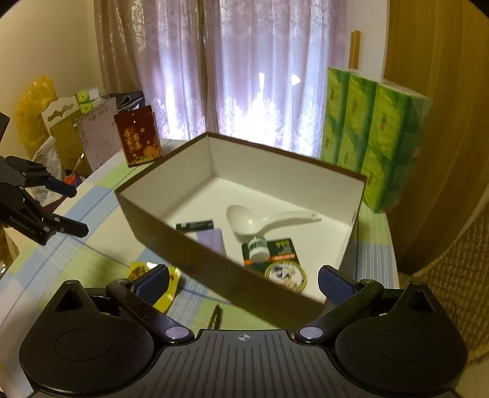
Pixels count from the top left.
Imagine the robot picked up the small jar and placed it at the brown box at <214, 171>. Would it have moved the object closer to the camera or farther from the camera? farther
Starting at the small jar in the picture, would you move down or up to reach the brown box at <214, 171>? up
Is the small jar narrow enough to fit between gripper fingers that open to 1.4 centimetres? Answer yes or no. no
